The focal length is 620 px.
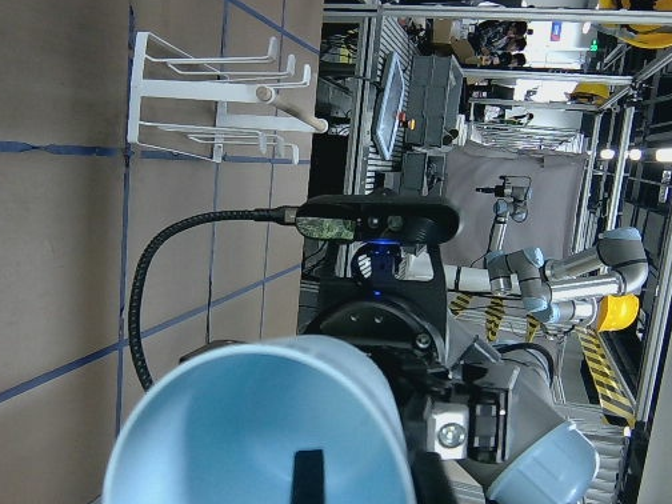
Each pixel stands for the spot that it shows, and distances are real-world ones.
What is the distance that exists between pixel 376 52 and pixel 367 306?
1744 millimetres

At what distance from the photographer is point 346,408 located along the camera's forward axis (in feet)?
0.660

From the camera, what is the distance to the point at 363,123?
1.933 meters

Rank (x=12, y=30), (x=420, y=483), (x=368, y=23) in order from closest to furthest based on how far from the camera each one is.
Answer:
(x=420, y=483) < (x=12, y=30) < (x=368, y=23)

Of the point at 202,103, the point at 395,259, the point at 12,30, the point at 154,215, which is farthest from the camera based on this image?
the point at 202,103

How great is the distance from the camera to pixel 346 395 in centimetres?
20.1

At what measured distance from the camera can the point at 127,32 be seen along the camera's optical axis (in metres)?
0.705

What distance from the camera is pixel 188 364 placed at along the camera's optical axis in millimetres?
165

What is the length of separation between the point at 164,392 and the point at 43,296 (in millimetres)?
533

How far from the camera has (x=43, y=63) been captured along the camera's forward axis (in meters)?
0.588

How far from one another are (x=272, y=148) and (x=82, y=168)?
550mm

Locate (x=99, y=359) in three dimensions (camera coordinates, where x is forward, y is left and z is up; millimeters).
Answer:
(733, 284, -129)

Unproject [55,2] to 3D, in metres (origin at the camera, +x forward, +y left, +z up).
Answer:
(0.593, 0.272, 0.242)

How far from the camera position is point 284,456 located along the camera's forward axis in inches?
8.04

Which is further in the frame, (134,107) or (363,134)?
(363,134)

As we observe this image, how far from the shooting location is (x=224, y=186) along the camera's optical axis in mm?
995

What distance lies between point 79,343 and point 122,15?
37.4cm

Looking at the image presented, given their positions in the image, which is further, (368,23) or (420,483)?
(368,23)

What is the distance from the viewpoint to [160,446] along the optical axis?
0.167m

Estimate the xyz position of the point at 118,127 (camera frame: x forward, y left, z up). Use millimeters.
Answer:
(711, 252, 144)

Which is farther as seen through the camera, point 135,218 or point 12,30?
point 135,218

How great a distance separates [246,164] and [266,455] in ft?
2.951

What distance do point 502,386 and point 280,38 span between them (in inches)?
40.20
